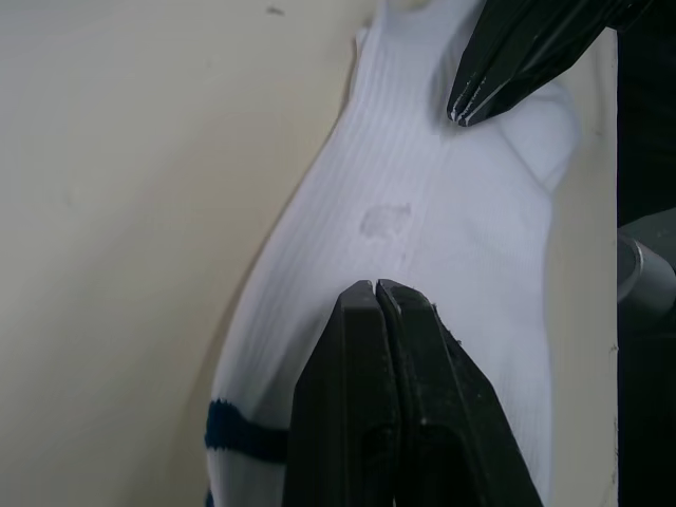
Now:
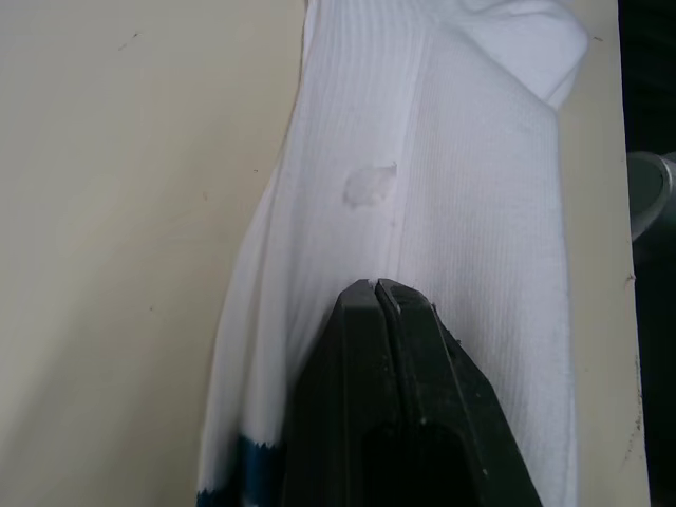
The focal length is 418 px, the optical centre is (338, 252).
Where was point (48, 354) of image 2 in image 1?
[104, 377]
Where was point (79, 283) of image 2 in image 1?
[136, 314]
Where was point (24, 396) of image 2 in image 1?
[81, 415]
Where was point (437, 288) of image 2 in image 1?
hidden
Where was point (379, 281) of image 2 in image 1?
on the gripper
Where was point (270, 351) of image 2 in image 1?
hidden
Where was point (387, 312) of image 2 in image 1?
on the gripper
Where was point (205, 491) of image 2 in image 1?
on the gripper
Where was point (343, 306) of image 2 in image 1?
on the gripper
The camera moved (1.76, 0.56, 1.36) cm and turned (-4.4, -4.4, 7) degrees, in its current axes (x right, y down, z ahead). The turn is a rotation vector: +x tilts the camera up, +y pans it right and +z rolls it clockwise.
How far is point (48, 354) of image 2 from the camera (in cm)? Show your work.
In image 1: (104, 377)
Lens distortion: small
Corrected for the turn = (104, 377) rotated by (4.4, 4.4, -7) degrees = (163, 363)
Shift in x = 163 - 48 = 115 px
Pixels from centre = 163 - 338 = -175 px
Depth = (focal length × move right - pixels from centre × move ahead) / shift = (418 × 1.76 - (-175) × 1.36) / 115 = (735.68 - (-238)) / 115 = 973.68 / 115 = 8.5 cm
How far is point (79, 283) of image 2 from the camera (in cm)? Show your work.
In image 1: (136, 314)
Lens distortion: small
Corrected for the turn = (136, 314) rotated by (4.4, 4.4, -7) degrees = (183, 301)
Shift in x = 183 - 79 = 104 px
Pixels from centre = 183 - 338 = -155 px
Depth = (focal length × move right - pixels from centre × move ahead) / shift = (418 × 1.76 - (-155) × 1.36) / 104 = (735.68 - (-210.8)) / 104 = 946.48 / 104 = 9.1 cm
